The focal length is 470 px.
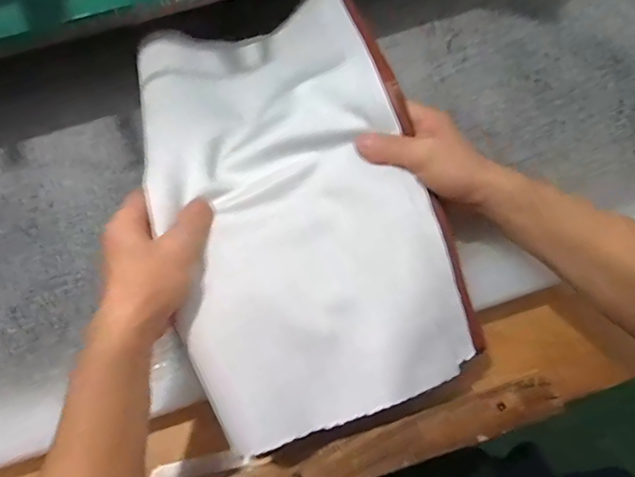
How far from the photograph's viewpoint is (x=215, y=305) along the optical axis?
37.9 centimetres

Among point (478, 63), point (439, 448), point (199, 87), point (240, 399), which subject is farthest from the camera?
point (478, 63)

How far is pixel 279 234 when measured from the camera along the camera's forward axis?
0.40 meters

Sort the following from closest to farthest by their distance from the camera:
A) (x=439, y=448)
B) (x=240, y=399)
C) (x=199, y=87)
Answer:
(x=240, y=399) < (x=439, y=448) < (x=199, y=87)

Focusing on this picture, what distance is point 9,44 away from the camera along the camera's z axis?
18.44 inches

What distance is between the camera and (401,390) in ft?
1.26

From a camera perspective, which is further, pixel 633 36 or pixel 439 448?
pixel 633 36

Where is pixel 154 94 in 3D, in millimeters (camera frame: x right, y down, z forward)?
(-153, -135, 443)

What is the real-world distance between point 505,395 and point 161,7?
0.49 meters

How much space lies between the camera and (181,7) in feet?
1.52

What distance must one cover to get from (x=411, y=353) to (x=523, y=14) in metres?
0.47

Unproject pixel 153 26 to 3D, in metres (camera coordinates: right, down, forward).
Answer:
(-0.187, -0.241, 0.535)

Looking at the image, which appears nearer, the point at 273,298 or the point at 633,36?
the point at 273,298

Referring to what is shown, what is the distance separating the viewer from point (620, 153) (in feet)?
1.64

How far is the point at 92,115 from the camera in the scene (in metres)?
0.55

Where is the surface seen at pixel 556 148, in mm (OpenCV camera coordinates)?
(257, -97, 507)

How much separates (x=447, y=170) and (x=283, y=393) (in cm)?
22.8

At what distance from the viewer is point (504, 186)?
1.264 feet

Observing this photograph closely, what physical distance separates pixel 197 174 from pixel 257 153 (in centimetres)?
5.6

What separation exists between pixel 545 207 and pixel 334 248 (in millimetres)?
172

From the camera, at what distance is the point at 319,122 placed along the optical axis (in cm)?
41.9

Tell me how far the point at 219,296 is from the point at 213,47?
29.3cm

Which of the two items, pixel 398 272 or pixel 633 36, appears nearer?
pixel 398 272
